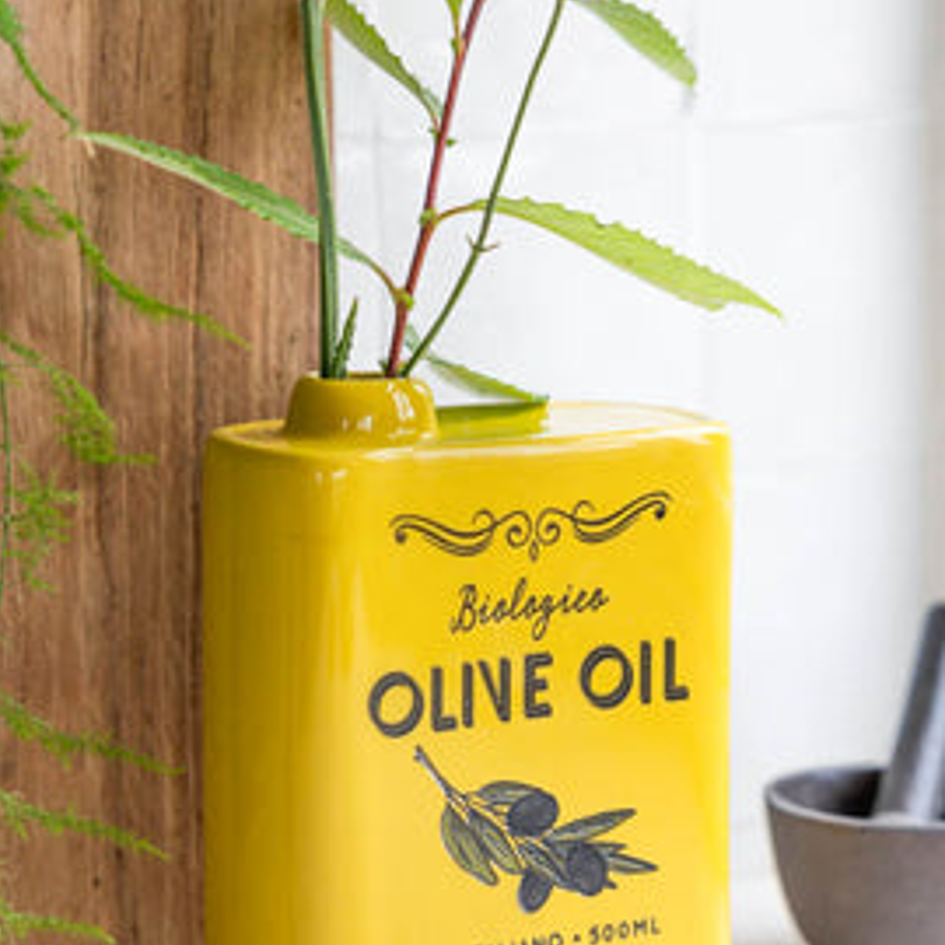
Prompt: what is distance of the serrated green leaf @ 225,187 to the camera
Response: 84.8 cm

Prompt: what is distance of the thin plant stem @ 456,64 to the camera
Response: 86.9 cm

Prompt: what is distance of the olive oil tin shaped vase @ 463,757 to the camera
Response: 85.4 cm

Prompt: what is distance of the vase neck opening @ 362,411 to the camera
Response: 85.3 cm

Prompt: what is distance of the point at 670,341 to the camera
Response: 105.1 cm

